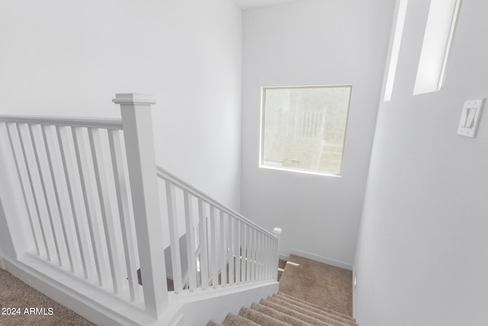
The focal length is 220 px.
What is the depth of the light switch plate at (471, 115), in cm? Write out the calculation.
Edges: (475, 99), (465, 136)
True size ~ 11.8 cm
Size in the image = sqrt((475 - 465)**2 + (136 - 99)**2) = 38 px
Distance = focal length * true size / size in the image = 220 * 11.8 / 38 = 68.3 cm
